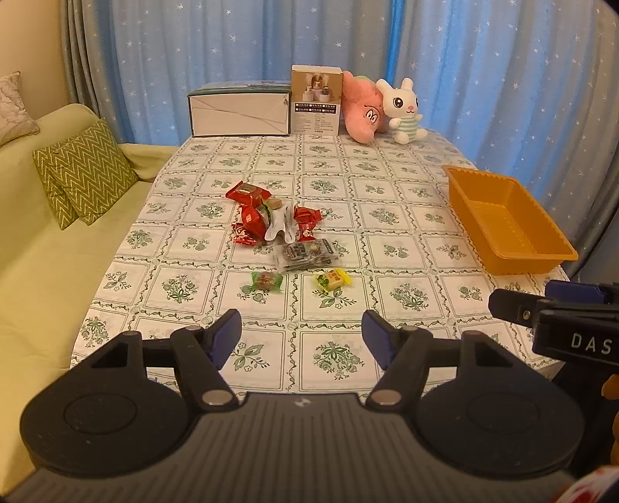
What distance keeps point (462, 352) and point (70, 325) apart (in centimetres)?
94.3

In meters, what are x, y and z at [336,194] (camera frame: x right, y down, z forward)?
(0.064, -0.094, 0.531)

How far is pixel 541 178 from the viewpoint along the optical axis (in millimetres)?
906

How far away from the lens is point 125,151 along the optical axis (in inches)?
44.42

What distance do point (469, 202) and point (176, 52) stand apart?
3.876 ft

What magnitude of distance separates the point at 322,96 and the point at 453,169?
383 mm

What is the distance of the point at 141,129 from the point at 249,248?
1210mm

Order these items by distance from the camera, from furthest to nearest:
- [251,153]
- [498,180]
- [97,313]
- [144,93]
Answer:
1. [144,93]
2. [251,153]
3. [498,180]
4. [97,313]

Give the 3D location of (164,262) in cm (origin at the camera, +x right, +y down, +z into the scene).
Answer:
(-19.9, 2.5, 38.5)

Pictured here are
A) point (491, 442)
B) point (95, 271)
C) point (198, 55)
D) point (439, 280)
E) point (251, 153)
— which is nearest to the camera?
point (491, 442)

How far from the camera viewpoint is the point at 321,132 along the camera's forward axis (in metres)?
0.749

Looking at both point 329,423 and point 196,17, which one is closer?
point 329,423

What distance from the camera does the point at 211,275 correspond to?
374 mm

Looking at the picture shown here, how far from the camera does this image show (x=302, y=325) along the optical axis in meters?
0.324

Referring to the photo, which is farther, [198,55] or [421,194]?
[198,55]

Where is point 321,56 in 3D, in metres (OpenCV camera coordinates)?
(0.069, -0.660, 0.858)

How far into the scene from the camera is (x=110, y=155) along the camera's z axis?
3.401 feet

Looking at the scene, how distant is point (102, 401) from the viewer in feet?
0.160

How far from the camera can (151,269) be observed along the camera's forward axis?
0.374m

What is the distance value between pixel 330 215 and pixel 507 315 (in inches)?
14.31

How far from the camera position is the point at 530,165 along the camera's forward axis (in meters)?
0.892

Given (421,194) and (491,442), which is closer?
(491,442)

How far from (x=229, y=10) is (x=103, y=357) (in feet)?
3.712
